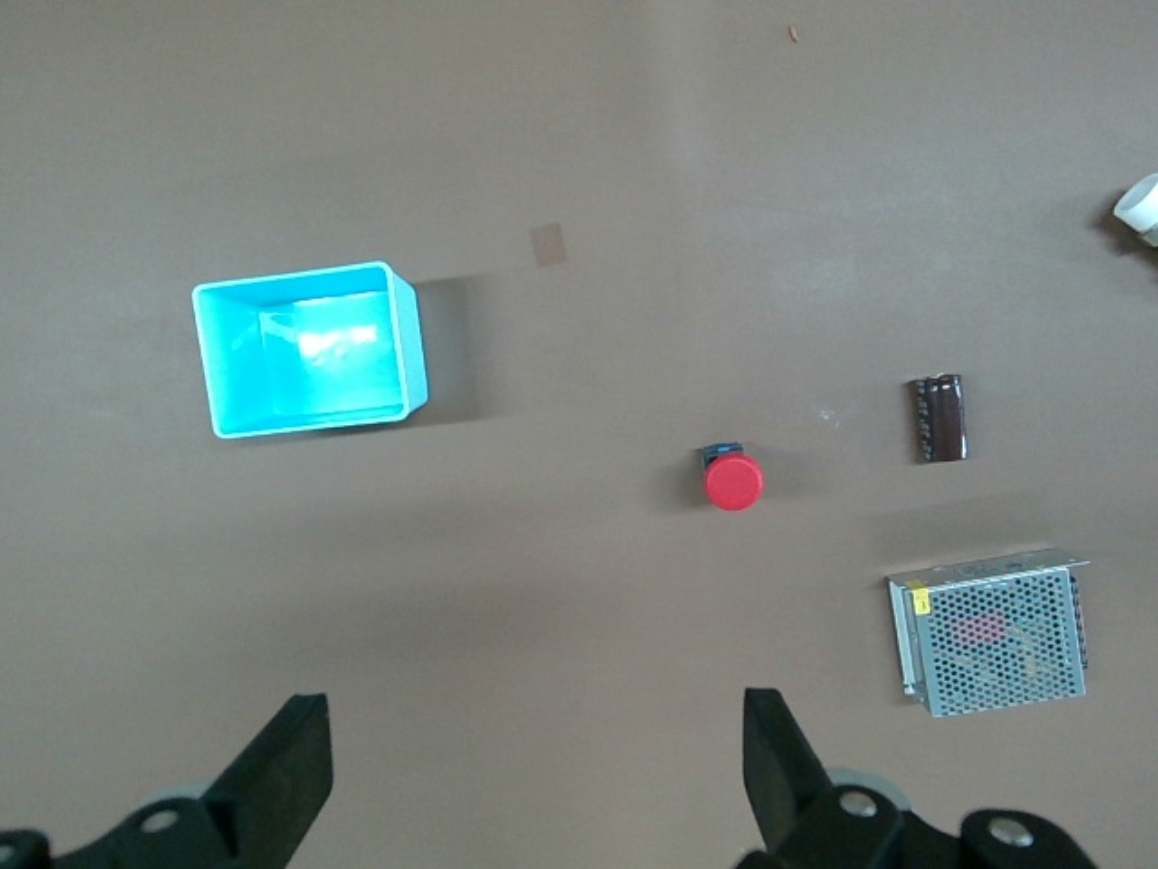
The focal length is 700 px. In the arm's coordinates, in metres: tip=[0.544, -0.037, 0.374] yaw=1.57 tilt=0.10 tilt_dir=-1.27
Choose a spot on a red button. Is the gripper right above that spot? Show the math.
Red button: at (733, 478)
Spot straight below the gripper: (618, 463)
Error right in the image ≈ 0.080 m
Error up in the image ≈ 0.000 m
Image right, in the arm's axes = (cos(yaw), sin(yaw)) = (cos(1.57), sin(1.57)) = (0.001, 1.000)
Image up, in the arm's axes = (-sin(yaw), cos(yaw)) = (-1.000, 0.001)
Move = error right · image right + error up · image up = 0.080 · (0.001, 1.000) + 0.000 · (-1.000, 0.001) = (0.000, 0.080) m
Target = tip + move = (0.544, -0.037) + (0.000, 0.080) = (0.544, 0.043) m
Distance to move = √(0.000² + 0.080²) = 0.080 m
Lined up (within 0.02 m)? 0.080 ≥ 0.02, so no
